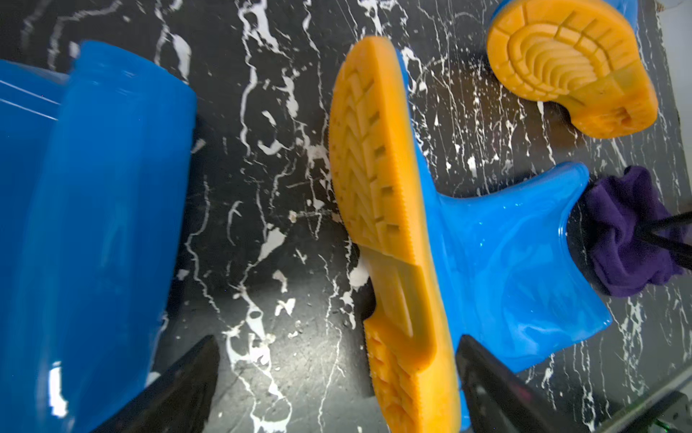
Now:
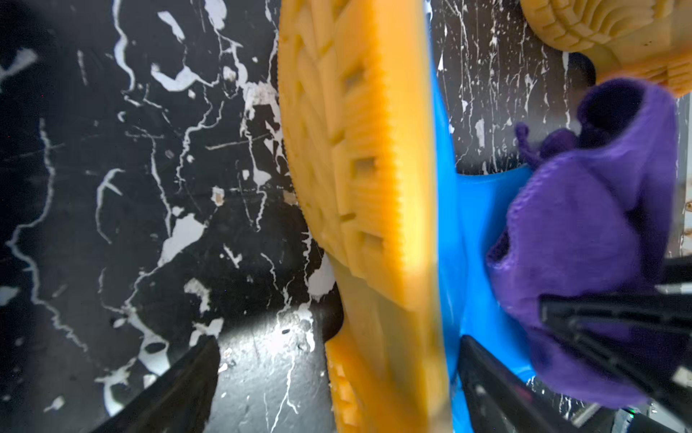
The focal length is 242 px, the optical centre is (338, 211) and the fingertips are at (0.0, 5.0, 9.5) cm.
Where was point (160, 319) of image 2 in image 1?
[258, 295]
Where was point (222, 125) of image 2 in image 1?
[295, 172]
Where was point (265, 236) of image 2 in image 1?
[320, 243]
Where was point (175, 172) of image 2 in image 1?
[269, 202]
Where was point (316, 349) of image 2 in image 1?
[357, 327]
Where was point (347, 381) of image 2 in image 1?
[381, 343]
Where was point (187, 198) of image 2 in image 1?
[275, 218]
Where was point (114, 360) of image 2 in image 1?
[233, 320]
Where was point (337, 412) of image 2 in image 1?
[374, 374]
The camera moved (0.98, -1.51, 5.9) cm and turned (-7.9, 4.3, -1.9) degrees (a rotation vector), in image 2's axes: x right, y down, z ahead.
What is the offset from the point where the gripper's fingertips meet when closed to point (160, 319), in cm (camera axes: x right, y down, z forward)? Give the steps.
Match in image 1: (258, 295)
Lens distortion: small
Without the rotation = (258, 295) rotated by (7.9, -4.3, 1.9) degrees = (238, 258)
Parallax in x = 238 - 160 = 78 px
Pixels from centre = 238 - 338 = -100 px
Depth = (focal length * move right - pixels from centre * move ahead) / parallax = (242 * 0.98 - (-100) * 5.9) / 78 = (237.16 - (-590)) / 78 = 827.16 / 78 = 10.6 cm
Right of the camera: about -7.8 cm
Down from the camera: about 4.4 cm
Offset = (right, down, depth) - fingertips = (-7.8, 4.4, 10.6) - (0.0, 5.0, 9.5) = (-7.8, -0.6, 1.1) cm
Would closing now pinch that exact spot? no
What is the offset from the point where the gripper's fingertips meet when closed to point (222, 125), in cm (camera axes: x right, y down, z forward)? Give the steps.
Match in image 1: (295, 172)
Lens distortion: small
Without the rotation = (295, 172) rotated by (7.9, -4.3, 1.9) degrees = (276, 134)
Parallax in x = 276 - 222 = 54 px
Pixels from centre = 276 - 338 = -62 px
Depth = (focal length * move right - pixels from centre * move ahead) / parallax = (242 * 0.98 - (-62) * 5.9) / 54 = (237.16 - (-365.8)) / 54 = 602.96 / 54 = 11.2 cm
Right of the camera: about -5.4 cm
Down from the camera: about -3.8 cm
Offset = (right, down, depth) - fingertips = (-5.4, -3.8, 11.2) - (0.0, 5.0, 9.5) = (-5.4, -8.8, 1.7) cm
Would closing now pinch that exact spot? no
